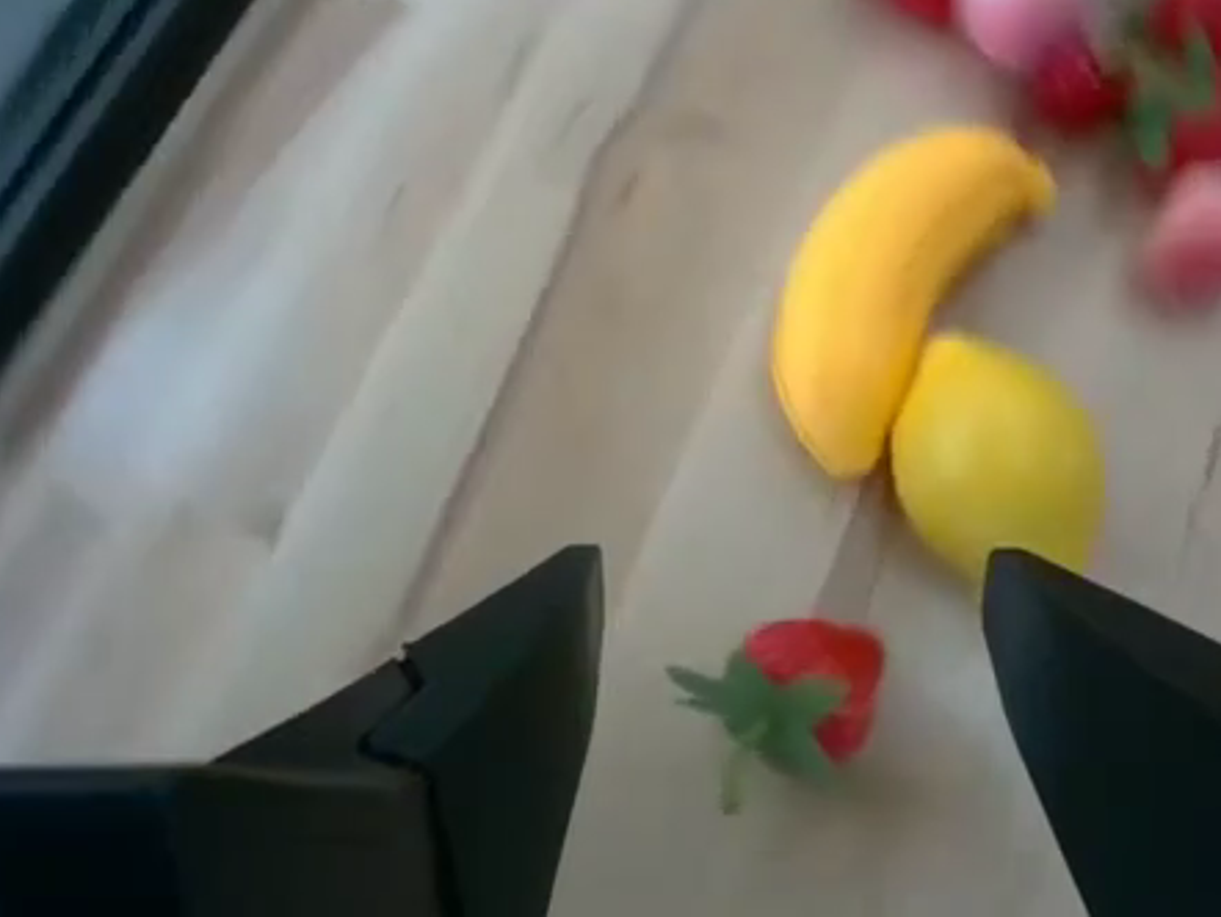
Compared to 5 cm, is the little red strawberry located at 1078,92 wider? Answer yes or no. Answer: No
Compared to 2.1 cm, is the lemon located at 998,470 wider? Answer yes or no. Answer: Yes
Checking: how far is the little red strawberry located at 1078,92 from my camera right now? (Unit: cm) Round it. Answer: Close to 22 cm.
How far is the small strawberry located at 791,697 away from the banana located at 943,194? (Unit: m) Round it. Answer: Estimated: 0.12 m.
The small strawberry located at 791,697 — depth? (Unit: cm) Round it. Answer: The camera is 20 cm from the small strawberry located at 791,697.
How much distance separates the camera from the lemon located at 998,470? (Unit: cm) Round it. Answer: It's 18 cm away.
